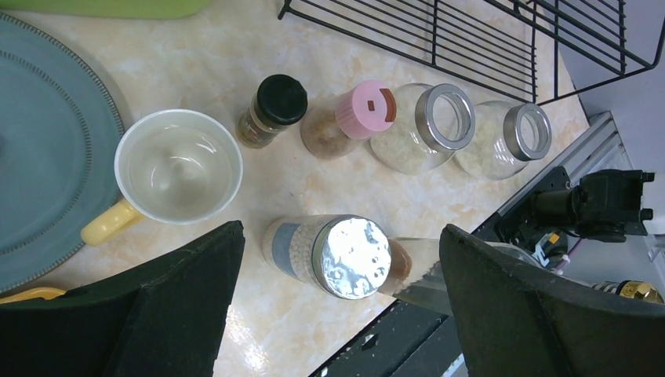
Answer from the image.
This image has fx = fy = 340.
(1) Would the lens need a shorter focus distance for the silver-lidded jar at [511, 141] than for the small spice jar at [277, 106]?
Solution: no
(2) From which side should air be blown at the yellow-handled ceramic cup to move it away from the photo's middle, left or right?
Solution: right
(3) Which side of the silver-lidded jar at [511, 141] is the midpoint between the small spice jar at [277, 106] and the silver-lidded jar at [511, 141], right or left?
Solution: left
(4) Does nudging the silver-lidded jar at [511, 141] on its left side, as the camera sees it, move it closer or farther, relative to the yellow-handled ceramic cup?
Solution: farther
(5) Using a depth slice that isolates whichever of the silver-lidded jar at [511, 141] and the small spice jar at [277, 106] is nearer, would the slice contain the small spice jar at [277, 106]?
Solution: yes
